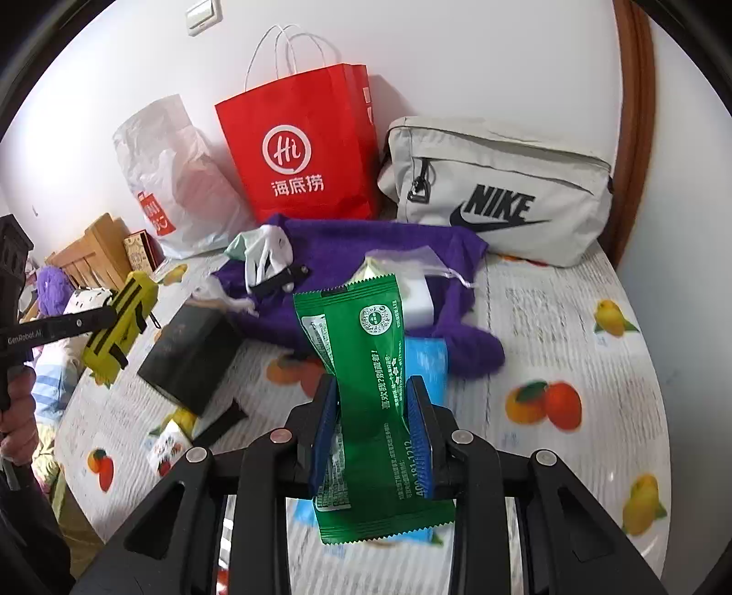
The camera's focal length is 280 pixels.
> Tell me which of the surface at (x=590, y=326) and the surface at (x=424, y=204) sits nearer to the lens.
surface at (x=590, y=326)
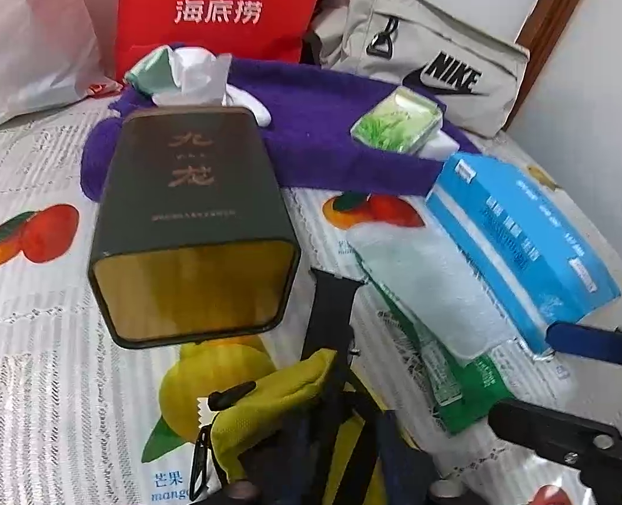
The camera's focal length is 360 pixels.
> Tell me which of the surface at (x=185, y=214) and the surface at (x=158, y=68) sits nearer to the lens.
surface at (x=185, y=214)
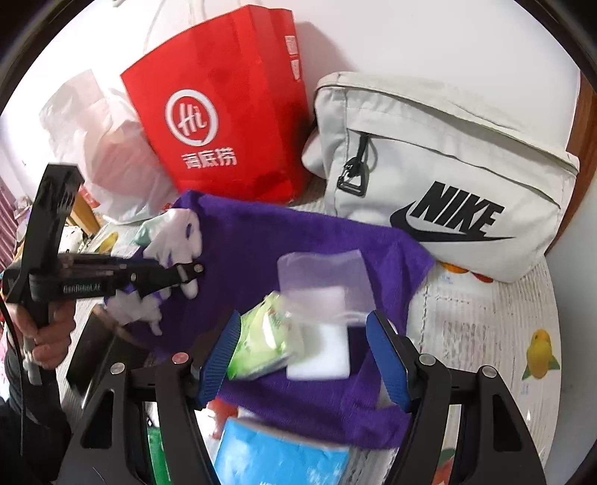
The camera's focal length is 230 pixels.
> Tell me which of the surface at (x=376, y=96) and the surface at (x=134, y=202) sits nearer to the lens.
surface at (x=376, y=96)
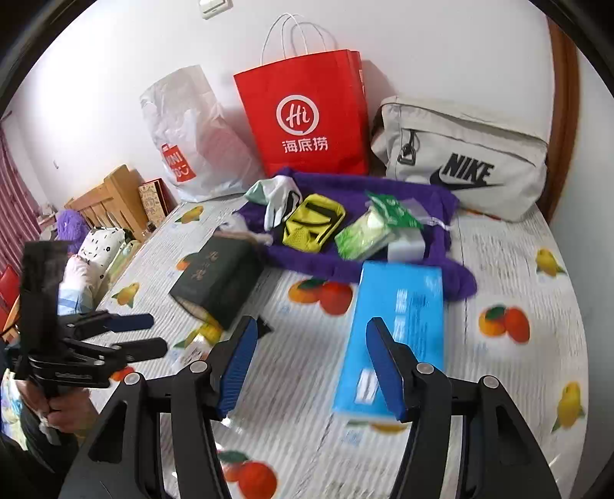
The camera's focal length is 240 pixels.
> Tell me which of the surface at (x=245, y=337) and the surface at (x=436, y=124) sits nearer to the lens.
surface at (x=245, y=337)
